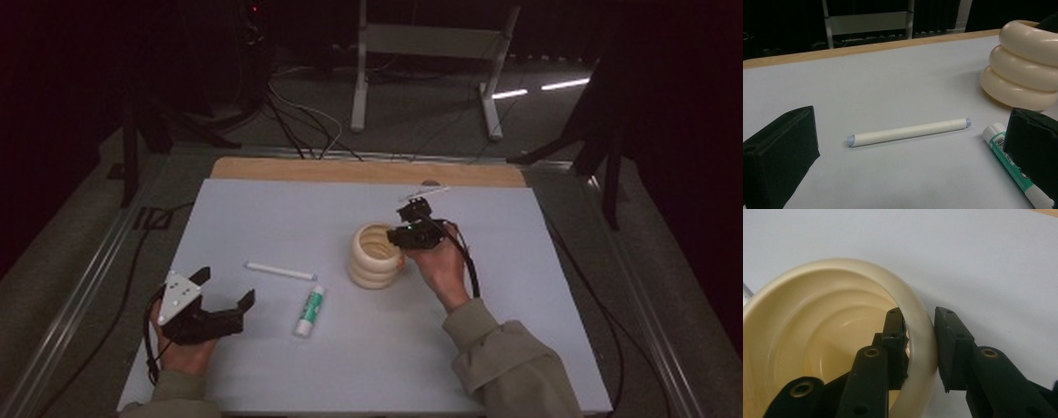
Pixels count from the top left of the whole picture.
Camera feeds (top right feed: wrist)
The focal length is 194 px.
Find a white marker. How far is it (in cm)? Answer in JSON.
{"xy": [911, 131], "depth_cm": 22.3}
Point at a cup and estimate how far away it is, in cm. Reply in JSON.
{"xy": [1035, 67], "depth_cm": 22.5}
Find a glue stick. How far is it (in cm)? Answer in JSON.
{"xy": [1014, 172], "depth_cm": 17.8}
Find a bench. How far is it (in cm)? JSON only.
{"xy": [881, 80], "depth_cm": 32.6}
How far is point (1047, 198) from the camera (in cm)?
15.4
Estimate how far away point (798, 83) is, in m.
0.309
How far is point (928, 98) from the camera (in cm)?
28.9
